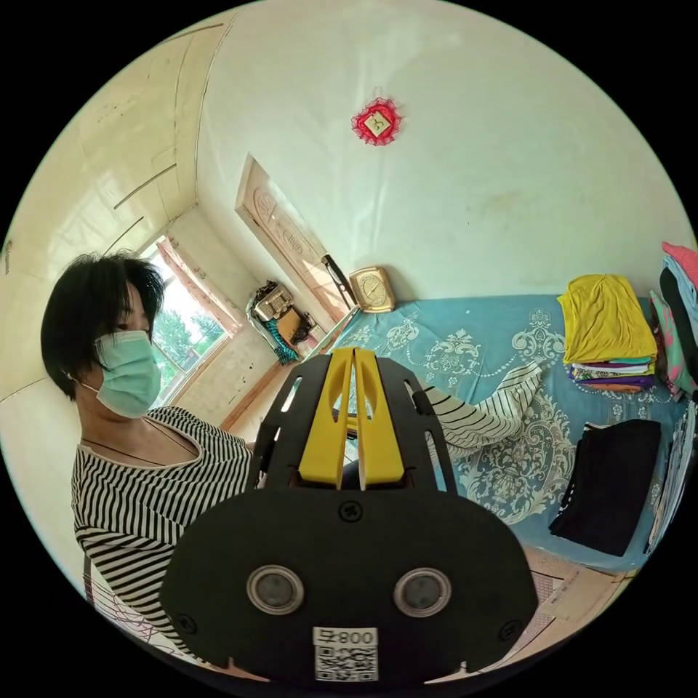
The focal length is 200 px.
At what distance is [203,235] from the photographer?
314.6 centimetres

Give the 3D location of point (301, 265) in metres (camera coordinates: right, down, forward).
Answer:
(-0.773, -1.358, 2.848)

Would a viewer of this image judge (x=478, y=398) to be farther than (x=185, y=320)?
No

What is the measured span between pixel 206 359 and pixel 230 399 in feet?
3.613

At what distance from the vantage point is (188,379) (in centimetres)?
360.6

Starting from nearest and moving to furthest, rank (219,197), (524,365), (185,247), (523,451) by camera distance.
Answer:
(523,451) < (524,365) < (219,197) < (185,247)

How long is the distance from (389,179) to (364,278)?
0.982 meters

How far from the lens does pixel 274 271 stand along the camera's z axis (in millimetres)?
3266

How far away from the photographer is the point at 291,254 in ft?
9.095

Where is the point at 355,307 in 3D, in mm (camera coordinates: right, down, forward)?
(27, -526, 2228)

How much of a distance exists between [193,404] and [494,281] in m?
5.509

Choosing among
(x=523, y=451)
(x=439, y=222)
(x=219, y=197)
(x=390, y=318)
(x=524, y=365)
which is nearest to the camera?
(x=523, y=451)

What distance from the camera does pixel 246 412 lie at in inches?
169.92

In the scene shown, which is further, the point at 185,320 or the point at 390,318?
the point at 185,320

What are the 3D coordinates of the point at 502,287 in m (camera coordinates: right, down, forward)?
(1.054, -0.477, 1.168)

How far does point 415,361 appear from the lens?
4.280ft

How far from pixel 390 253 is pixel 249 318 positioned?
2937 mm

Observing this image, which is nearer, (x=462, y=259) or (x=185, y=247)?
(x=462, y=259)

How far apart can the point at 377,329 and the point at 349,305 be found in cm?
86.4

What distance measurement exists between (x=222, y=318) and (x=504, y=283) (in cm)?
457.3

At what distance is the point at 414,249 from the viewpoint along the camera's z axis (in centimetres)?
142.9

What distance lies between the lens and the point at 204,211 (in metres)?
2.922

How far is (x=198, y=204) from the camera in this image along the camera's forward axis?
2804 mm
